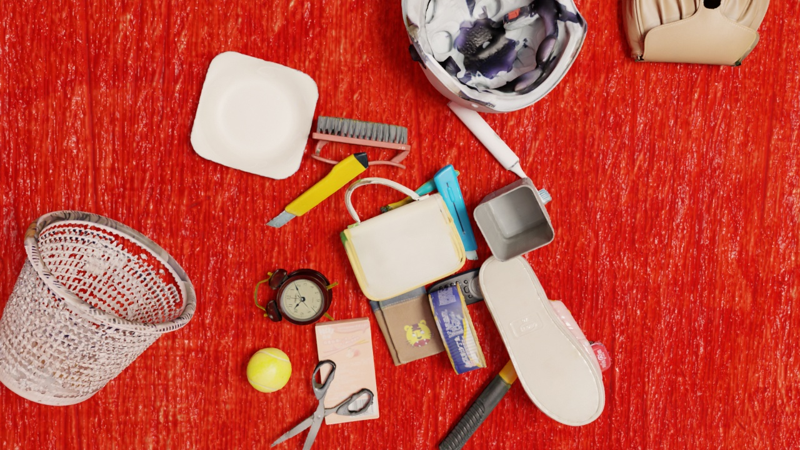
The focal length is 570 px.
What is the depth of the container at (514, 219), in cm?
84.4
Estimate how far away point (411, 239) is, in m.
0.819
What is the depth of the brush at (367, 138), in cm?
85.1
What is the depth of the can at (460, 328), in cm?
86.4
